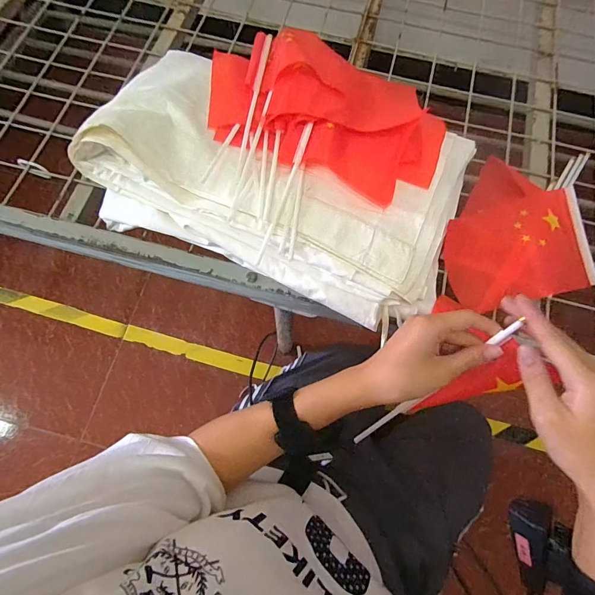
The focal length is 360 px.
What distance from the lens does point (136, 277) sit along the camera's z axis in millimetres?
931

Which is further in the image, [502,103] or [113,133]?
[502,103]

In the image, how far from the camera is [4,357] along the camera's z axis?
33.81 inches

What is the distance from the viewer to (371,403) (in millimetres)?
323

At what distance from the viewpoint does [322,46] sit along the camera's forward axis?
52.3 centimetres

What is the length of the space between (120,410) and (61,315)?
0.281 m

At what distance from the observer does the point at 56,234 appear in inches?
18.33

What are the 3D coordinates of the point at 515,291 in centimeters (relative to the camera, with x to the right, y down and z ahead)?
(26.9, -0.8, 44.9)

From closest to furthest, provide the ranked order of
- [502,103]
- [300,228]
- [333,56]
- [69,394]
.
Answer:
1. [300,228]
2. [333,56]
3. [502,103]
4. [69,394]

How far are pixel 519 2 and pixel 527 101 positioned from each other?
0.231 meters

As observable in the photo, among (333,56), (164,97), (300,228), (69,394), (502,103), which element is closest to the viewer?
(300,228)

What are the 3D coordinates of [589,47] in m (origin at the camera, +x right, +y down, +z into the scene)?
(0.500, -0.427, 0.624)

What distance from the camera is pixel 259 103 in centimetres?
45.8

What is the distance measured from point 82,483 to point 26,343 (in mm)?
780

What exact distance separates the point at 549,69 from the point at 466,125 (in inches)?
7.95

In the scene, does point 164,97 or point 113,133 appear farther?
point 164,97

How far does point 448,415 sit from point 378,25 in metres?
0.702

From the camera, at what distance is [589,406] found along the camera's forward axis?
25.5cm

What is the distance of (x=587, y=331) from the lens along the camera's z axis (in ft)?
1.535

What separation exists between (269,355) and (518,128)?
66.3 centimetres

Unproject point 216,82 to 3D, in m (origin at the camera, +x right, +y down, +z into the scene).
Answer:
(-0.105, -0.279, 0.475)

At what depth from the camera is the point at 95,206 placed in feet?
1.599
